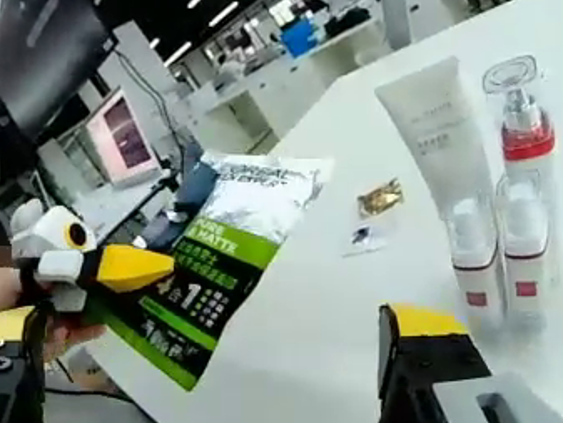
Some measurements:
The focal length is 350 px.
Estimate the depth separation of the spot at (273, 361) relative to the spot at (440, 99). Report lengths in millimetres. Just the number.
141
What depth does the camera see the spot at (196, 249) at in millimetres? Just the number.
214
Is the spot at (351, 280) less than 700mm from the camera? True or false?
true
